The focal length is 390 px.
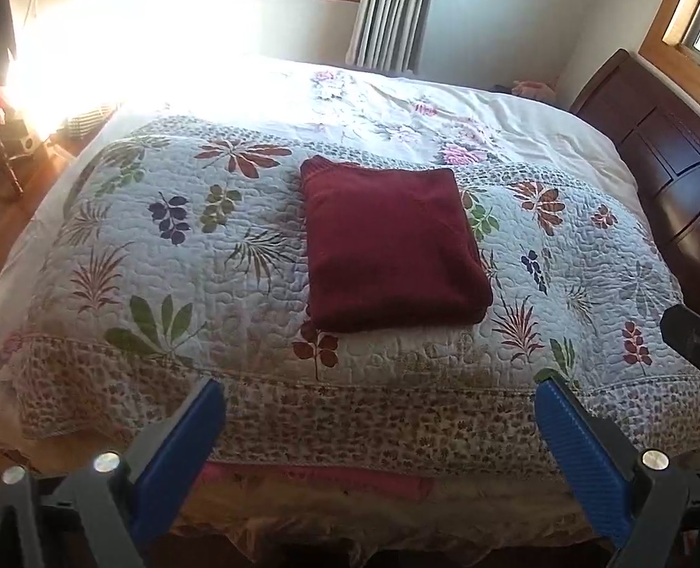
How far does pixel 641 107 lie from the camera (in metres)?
1.16

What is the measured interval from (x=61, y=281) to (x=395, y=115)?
1.17 metres

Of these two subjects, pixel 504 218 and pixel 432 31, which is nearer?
pixel 504 218

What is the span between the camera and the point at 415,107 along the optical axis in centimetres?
130.2

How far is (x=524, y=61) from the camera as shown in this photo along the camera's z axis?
6.166 feet

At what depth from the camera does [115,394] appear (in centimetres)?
45.0

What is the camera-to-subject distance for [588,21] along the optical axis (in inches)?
61.26

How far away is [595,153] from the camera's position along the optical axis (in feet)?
3.76

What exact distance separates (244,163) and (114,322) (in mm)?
345

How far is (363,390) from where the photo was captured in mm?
490

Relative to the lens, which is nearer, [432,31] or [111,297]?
[111,297]

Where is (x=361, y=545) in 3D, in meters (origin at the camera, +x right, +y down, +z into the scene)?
(0.013, 0.563, 0.695)

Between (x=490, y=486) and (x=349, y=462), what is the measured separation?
247mm

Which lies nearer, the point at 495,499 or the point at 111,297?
the point at 111,297

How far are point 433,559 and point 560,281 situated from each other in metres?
0.88

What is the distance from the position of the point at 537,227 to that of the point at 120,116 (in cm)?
134.3

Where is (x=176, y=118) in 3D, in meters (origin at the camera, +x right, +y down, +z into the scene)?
(-0.421, -0.387, 0.795)

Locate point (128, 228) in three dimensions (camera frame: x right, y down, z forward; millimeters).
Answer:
(-329, -78, 500)

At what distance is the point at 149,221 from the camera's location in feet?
1.70

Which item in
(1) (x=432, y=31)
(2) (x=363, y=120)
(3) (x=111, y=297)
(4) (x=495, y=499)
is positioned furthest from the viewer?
(1) (x=432, y=31)

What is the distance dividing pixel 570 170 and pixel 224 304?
3.792 ft

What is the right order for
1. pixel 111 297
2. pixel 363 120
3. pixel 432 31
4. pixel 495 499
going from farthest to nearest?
pixel 432 31
pixel 363 120
pixel 495 499
pixel 111 297

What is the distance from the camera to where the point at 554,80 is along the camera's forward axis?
1.95 m
